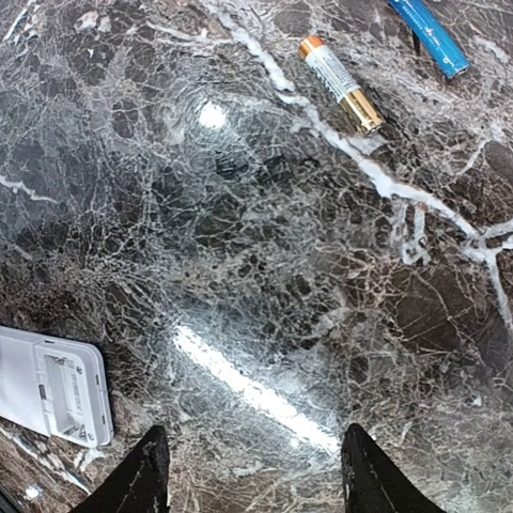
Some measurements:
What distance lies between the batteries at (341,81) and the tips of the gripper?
Looks like 0.118 m.
